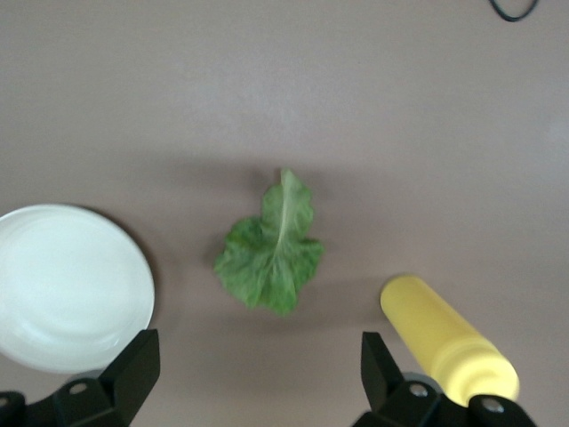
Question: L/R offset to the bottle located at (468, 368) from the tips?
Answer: right 0.160 m

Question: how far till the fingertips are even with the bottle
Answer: ~0.104 m

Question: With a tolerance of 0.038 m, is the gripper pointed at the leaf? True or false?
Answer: true

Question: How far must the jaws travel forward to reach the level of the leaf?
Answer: ~0.235 m

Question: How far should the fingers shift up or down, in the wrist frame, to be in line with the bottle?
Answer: down 0.078 m

